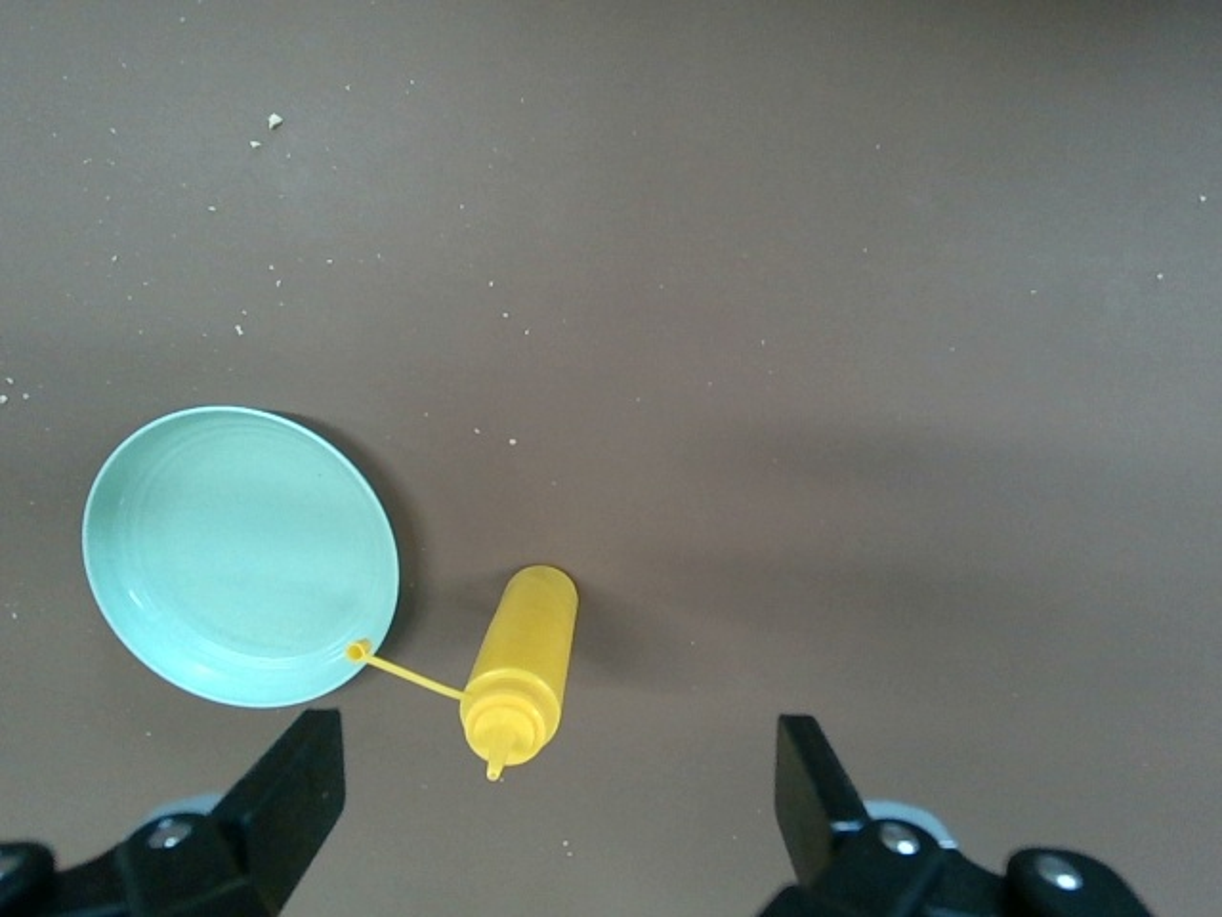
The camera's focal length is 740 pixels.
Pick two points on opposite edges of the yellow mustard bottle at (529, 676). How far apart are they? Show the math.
Actual span ≈ 4.7 cm
Edge pixels: (477, 656), (564, 690)
Span in the image = sqrt((564 - 477)^2 + (690 - 656)^2) = 93 px
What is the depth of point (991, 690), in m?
0.488
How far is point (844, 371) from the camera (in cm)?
44.4
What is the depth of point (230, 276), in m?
0.441
